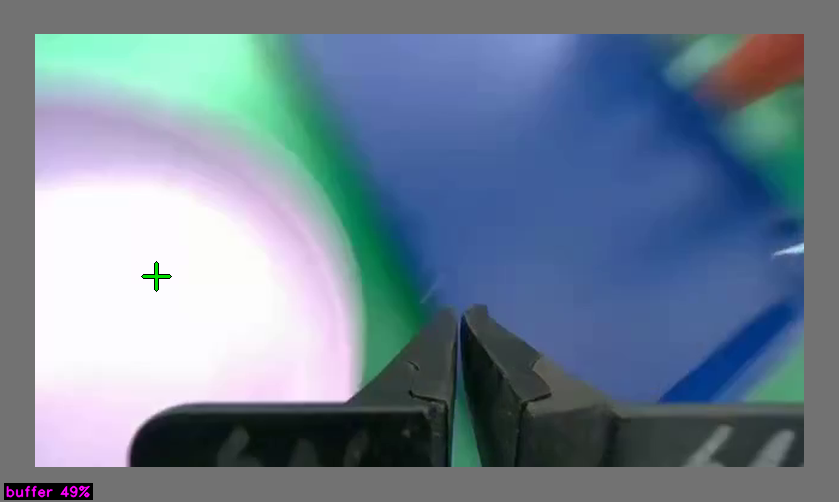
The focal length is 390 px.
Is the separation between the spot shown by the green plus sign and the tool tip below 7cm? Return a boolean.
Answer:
false
